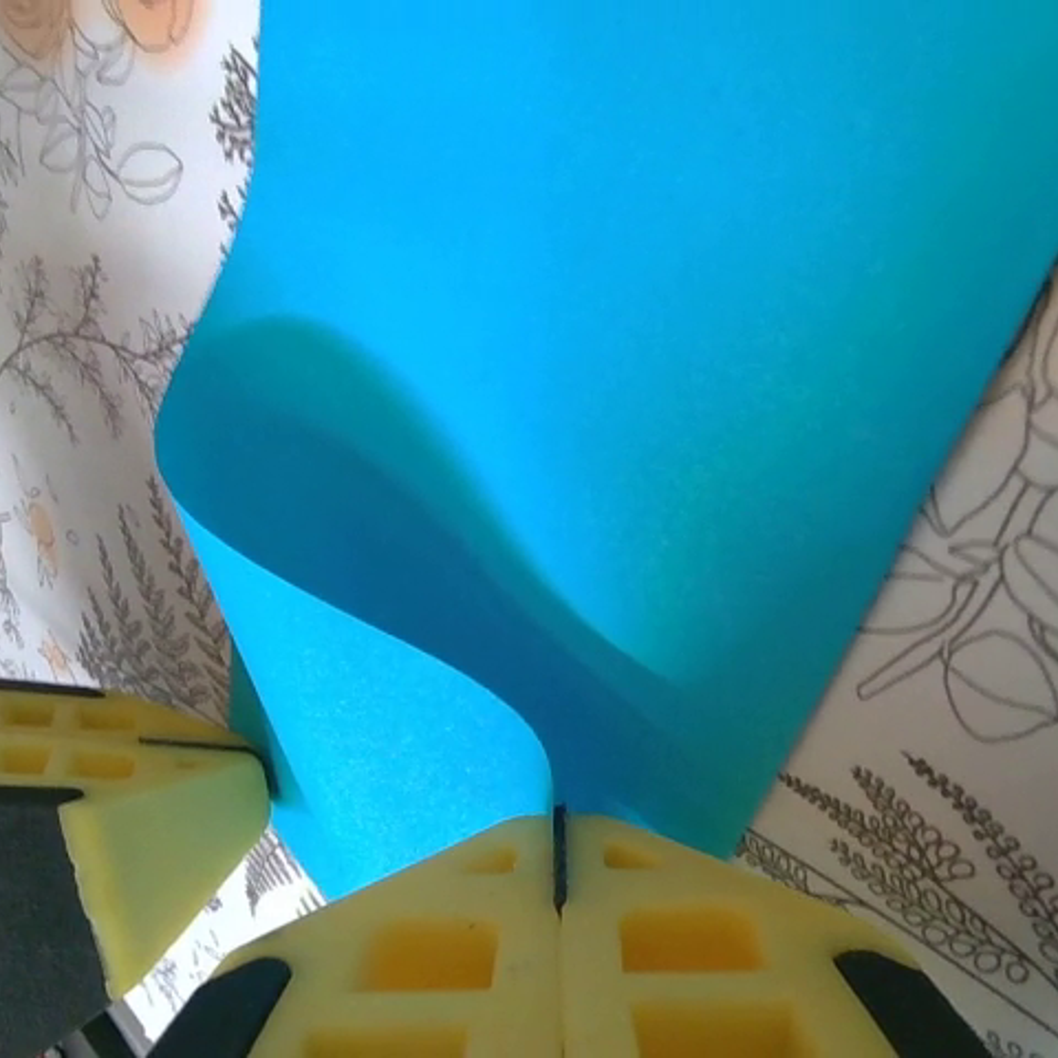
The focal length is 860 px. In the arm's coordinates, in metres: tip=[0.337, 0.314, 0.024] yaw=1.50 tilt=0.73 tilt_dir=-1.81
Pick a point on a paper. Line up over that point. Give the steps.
Paper: at (675, 331)
Spot straight below the gripper: (622, 805)
Offset right in the image ~ 0.006 m
Offset up in the image ~ 0.056 m
Image right, in the arm's axes = (cos(yaw), sin(yaw)) = (cos(1.50), sin(1.50)) = (0.071, 0.997)
Image up, in the arm's axes = (-sin(yaw), cos(yaw)) = (-0.997, 0.071)
Move = offset right * image right + offset up * image up = 0.006 * (0.071, 0.997) + 0.056 * (-0.997, 0.071) = (-0.055, 0.010) m
Target = tip + move = (0.337, 0.314) + (-0.055, 0.010) = (0.282, 0.324) m
Length of the move = sqrt((-0.055)**2 + 0.010**2) = 0.056 m
Lined up before moving (within 0.02 m)? 0.056 >= 0.02, so no
